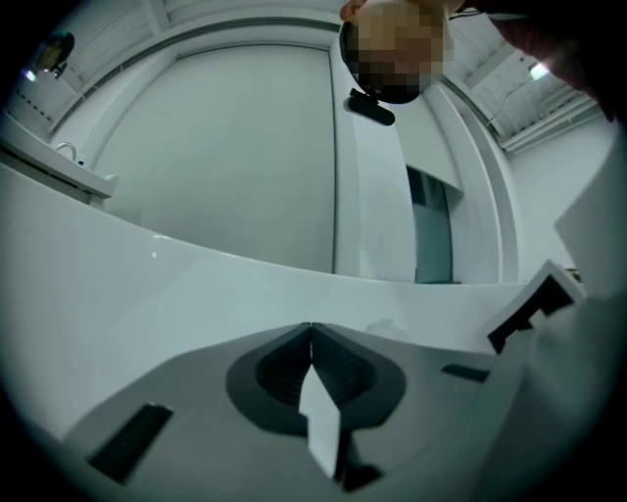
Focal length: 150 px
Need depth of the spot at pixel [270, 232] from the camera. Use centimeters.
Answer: 47.9 centimeters.
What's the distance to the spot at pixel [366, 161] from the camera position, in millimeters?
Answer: 438 millimeters.
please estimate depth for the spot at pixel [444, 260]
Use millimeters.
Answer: 886 millimeters.
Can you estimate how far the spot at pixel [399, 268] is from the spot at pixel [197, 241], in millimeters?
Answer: 652 millimeters.
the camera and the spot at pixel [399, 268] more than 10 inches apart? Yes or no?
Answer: Yes.
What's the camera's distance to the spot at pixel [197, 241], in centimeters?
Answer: 41.9 centimeters.
